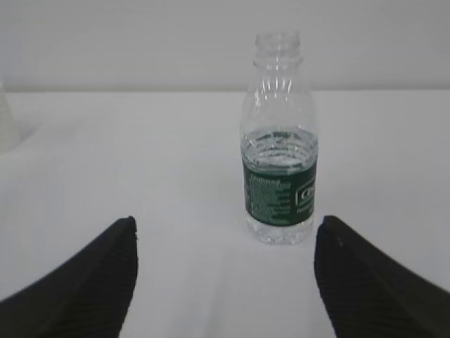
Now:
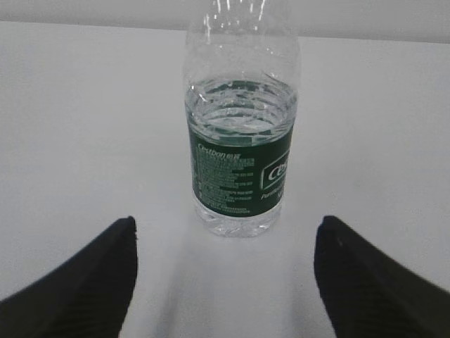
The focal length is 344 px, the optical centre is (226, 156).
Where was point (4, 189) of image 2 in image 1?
[109, 214]
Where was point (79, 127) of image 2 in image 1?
[155, 167]
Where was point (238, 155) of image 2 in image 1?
[278, 181]
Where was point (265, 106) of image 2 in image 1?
[296, 148]
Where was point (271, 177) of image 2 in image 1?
[302, 197]
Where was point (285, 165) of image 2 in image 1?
[313, 189]
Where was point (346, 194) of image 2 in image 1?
[365, 212]
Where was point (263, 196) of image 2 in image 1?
[298, 210]
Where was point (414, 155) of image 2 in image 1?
[422, 180]
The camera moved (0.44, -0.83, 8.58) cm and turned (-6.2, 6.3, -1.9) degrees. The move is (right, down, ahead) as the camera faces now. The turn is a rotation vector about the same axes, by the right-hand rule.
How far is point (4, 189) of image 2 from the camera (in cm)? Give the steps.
In image 1: (109, 214)
Lens distortion: small
With the camera's turn undone = (109, 214) rotated by (6.2, -6.3, 1.9) degrees = (65, 173)
Parallax in x = 65 − 4 = 61 px
Pixels from centre = 65 − 226 = -161 px
Depth = (focal length × move right − pixels from centre × move ahead) ÷ parallax = (344 × 0.44 − (-161) × 8.58) ÷ 61 = (151.36 − (-1381.38)) ÷ 61 = 1532.74 ÷ 61 = 25.1 cm
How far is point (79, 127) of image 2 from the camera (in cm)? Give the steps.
In image 1: (155, 167)
Lens distortion: small
With the camera's turn undone = (155, 167) rotated by (6.2, -6.3, 1.9) degrees = (114, 126)
Parallax in x = 114 − 79 = 35 px
Pixels from centre = 114 − 226 = -112 px
Depth = (focal length × move right − pixels from centre × move ahead) ÷ parallax = (344 × 0.44 − (-112) × 8.58) ÷ 35 = (151.36 − (-960.96)) ÷ 35 = 1112.32 ÷ 35 = 31.8 cm
